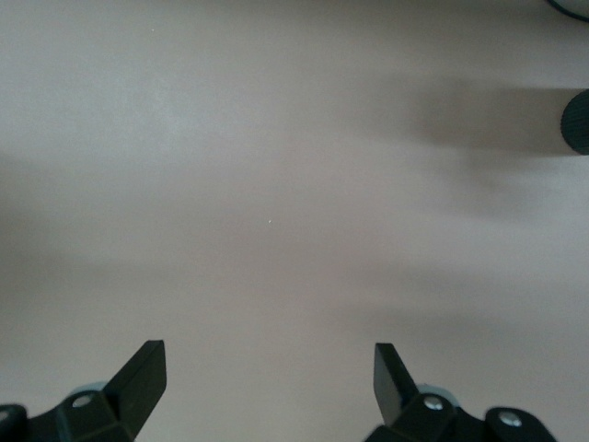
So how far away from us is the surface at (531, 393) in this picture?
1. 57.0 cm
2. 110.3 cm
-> 1.
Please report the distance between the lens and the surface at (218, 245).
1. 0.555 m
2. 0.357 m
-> 1.
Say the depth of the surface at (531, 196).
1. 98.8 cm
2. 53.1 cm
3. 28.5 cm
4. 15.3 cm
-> 2.
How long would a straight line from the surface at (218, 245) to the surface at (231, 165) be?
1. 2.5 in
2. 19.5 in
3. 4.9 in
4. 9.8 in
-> 3.
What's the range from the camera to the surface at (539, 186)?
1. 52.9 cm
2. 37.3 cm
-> 1.
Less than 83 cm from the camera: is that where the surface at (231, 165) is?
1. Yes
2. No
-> 1.
